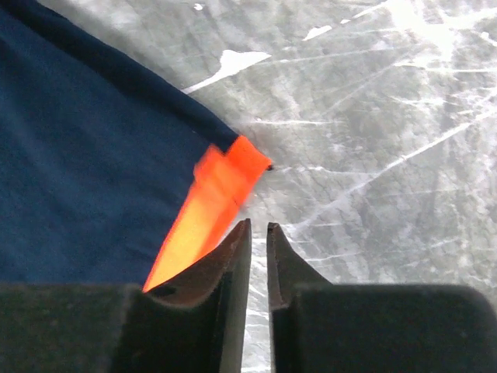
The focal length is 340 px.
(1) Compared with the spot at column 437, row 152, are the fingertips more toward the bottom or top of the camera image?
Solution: The fingertips are closer to the bottom edge than the spot at column 437, row 152.
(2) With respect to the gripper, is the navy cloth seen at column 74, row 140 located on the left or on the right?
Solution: Left for the navy cloth seen at column 74, row 140.
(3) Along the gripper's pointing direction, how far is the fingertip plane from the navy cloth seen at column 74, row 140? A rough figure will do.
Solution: Still 0.03 meters.
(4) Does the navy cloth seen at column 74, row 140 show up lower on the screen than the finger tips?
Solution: No.
